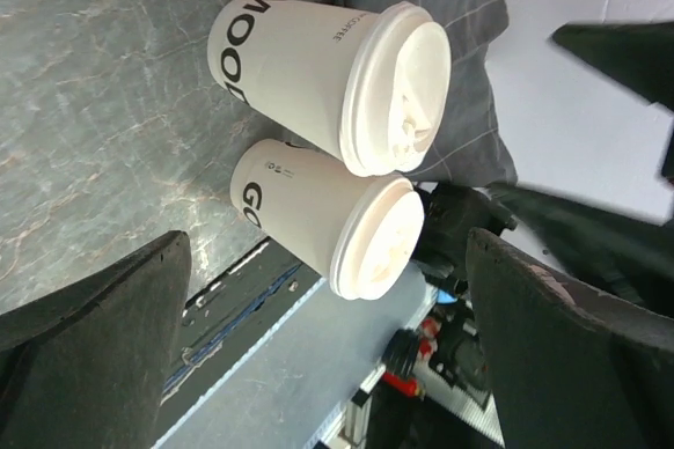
<question>Should the end effector go left or right so it's aligned with the round white plastic sip lid at column 401, row 66?</question>
<answer>Right.</answer>
<question>Straight-line distance, gripper fingertips to the cup at column 343, row 218?</question>
<answer>0.153 metres.</answer>
<question>What distance separates the round white plastic sip lid at column 401, row 66 from the camera?</question>
<answer>0.234 metres.</answer>
